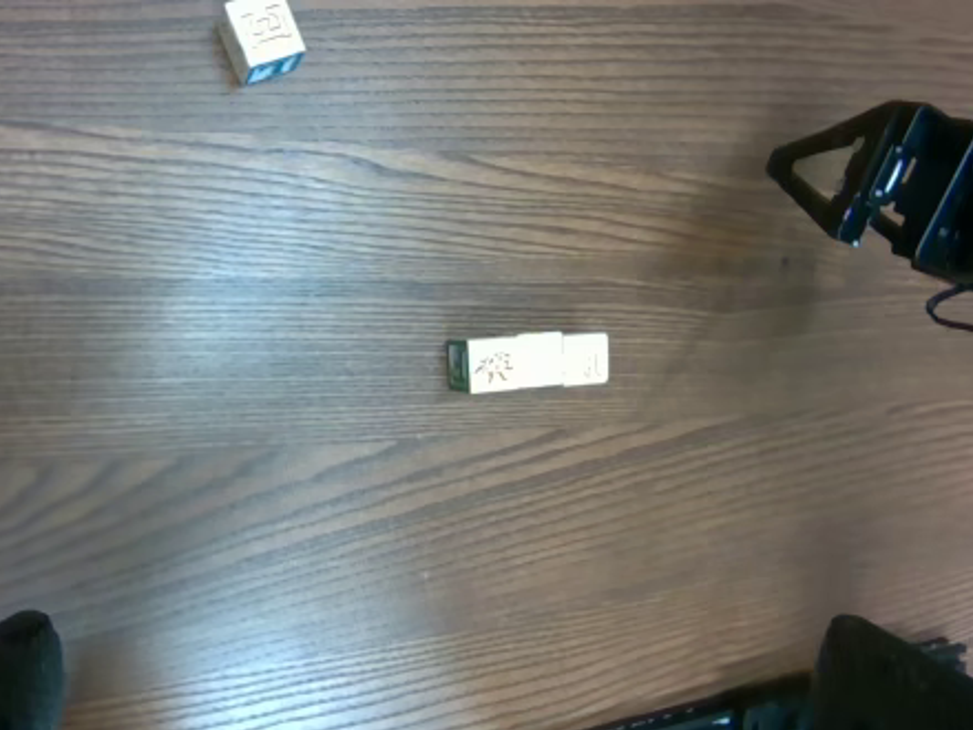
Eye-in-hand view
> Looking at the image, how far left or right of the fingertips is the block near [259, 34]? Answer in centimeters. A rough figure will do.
Around 8 centimeters left.
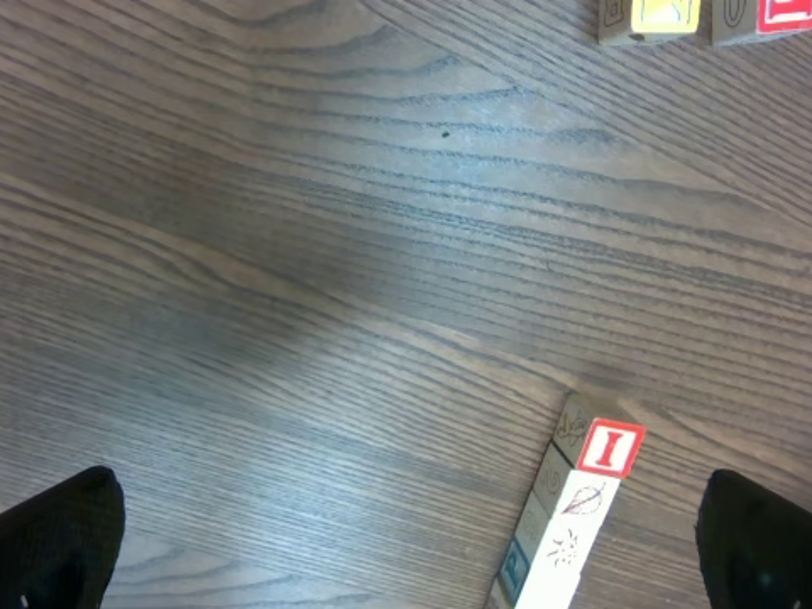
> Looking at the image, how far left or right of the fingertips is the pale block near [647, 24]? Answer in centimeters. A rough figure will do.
Around 10 centimeters right.
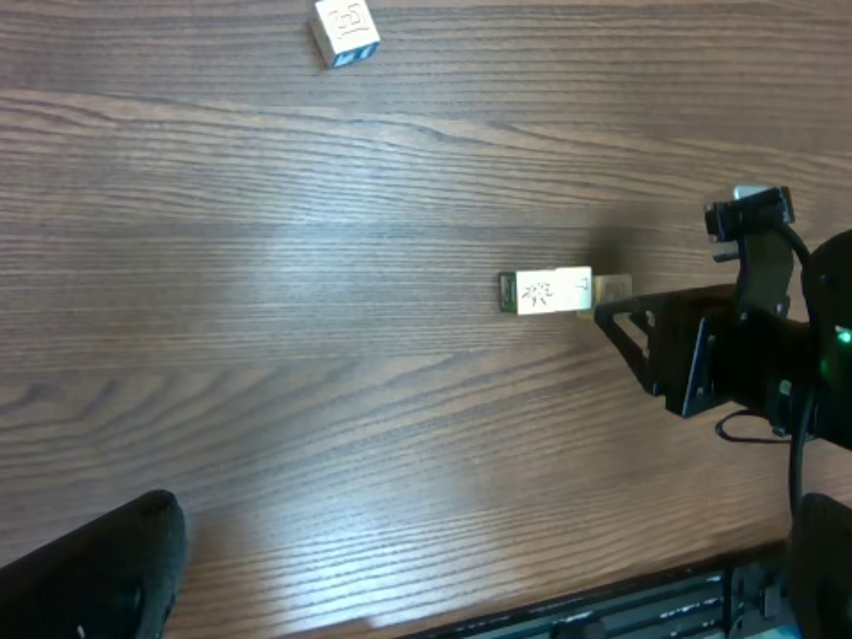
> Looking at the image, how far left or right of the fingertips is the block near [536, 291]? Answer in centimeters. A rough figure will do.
Around 4 centimeters right.
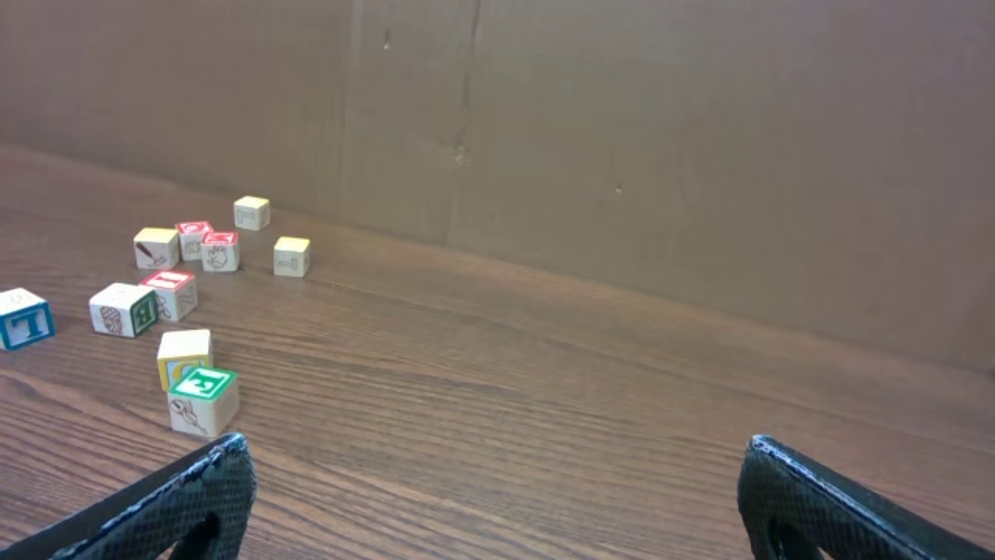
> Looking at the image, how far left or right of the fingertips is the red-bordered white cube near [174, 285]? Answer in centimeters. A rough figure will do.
Around 26 centimeters left.
